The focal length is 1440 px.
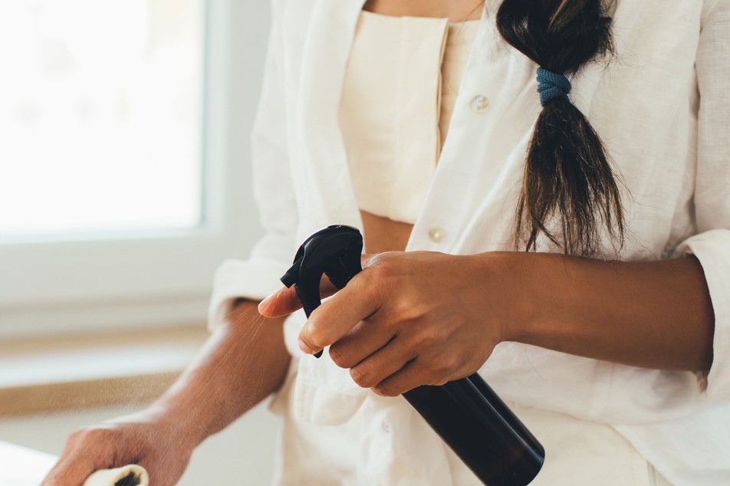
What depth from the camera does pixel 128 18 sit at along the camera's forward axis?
2222 millimetres

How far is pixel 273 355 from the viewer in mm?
1203

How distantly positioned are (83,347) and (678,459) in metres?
1.19

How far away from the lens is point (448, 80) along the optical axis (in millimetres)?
1090

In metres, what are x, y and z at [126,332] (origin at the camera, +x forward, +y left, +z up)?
(2.20, 0.37, -0.14)

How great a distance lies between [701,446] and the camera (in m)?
1.06

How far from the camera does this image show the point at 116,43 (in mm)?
2209

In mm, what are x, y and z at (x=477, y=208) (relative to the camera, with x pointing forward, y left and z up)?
(1016, -78, 24)

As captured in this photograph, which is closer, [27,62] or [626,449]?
[626,449]

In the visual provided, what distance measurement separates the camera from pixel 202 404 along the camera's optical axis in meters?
1.14

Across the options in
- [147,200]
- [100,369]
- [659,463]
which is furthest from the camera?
[147,200]

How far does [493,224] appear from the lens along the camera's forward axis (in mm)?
1001

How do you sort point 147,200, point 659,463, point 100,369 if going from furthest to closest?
point 147,200 → point 100,369 → point 659,463

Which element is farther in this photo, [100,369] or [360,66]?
[100,369]

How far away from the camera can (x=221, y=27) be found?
229 centimetres

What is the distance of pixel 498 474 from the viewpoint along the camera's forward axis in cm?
91

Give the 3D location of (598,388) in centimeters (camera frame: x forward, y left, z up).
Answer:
(102, -16, -10)

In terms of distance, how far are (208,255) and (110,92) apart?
1.00ft

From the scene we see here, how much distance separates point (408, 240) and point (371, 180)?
0.07 metres

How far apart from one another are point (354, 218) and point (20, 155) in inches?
43.7

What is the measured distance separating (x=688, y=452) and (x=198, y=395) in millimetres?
381

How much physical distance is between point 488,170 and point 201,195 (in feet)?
4.51

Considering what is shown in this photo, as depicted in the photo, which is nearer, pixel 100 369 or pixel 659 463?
pixel 659 463
